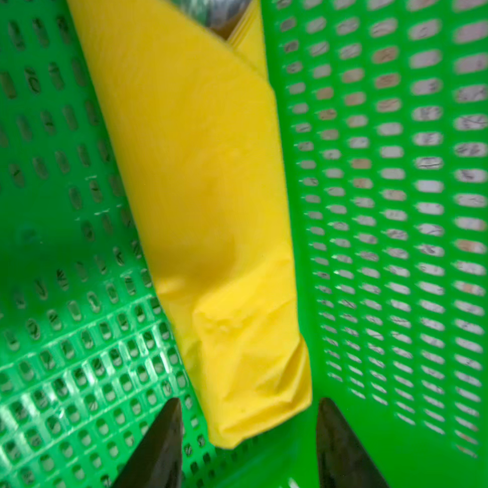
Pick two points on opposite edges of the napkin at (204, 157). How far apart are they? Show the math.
Real size ≈ 5.9 cm
Edge pixels: (123, 182), (279, 135)
Size in pixels = √((279 − 123)² + (182 − 135)²) = 163 px
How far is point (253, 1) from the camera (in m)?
0.120
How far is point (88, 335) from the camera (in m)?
0.128
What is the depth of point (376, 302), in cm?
14.3
